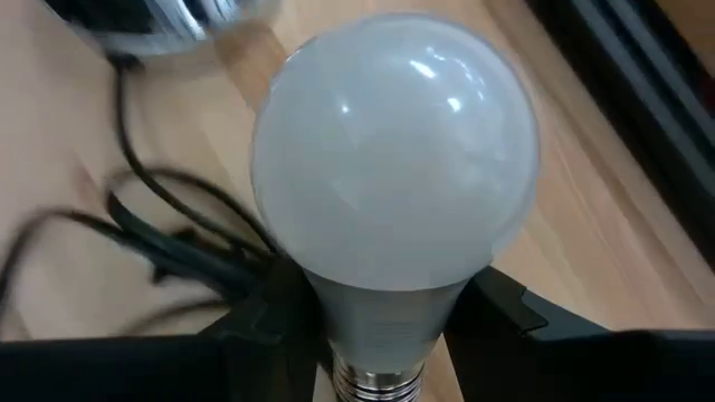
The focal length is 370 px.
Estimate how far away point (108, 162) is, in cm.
14.4
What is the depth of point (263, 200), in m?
0.066
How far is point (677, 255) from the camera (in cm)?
14.9
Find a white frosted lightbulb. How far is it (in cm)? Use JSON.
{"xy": [394, 145], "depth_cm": 5.7}
